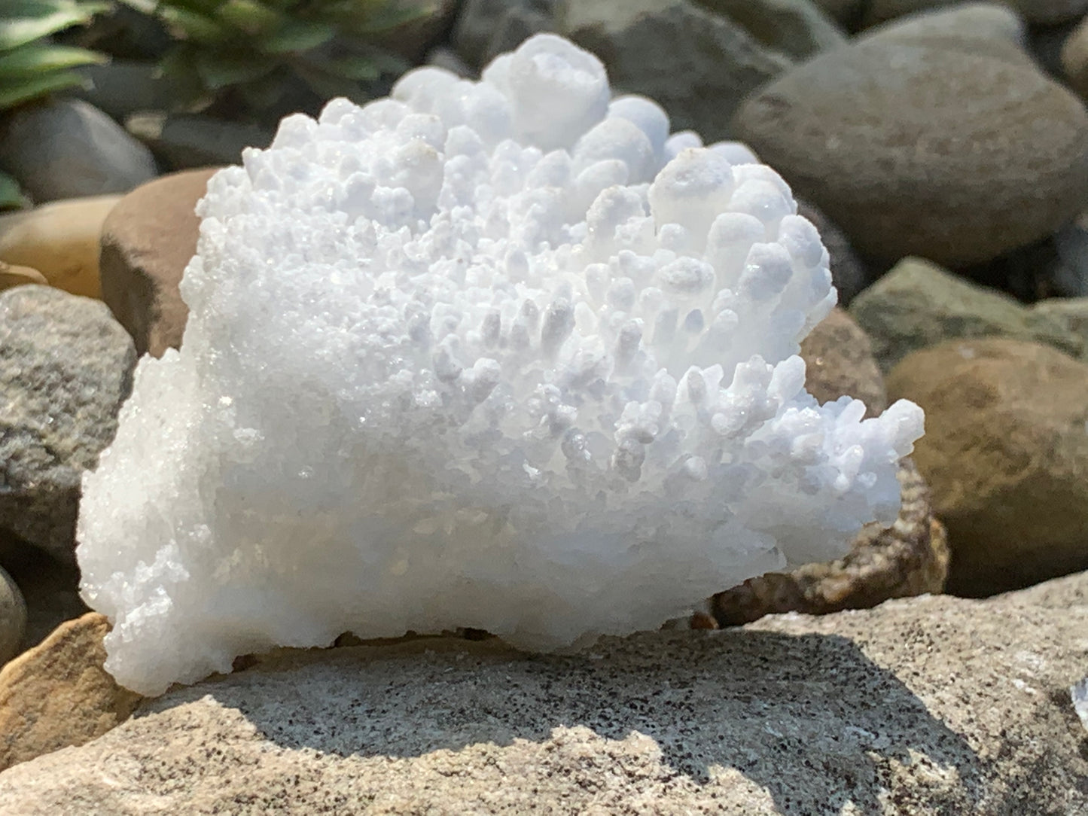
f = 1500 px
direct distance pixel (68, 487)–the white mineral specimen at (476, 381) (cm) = 7.0
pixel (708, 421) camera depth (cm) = 16.9
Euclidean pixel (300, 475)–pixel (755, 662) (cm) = 6.0
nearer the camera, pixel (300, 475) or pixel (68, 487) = pixel (300, 475)
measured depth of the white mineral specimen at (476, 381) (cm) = 16.5
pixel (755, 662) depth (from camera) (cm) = 18.4
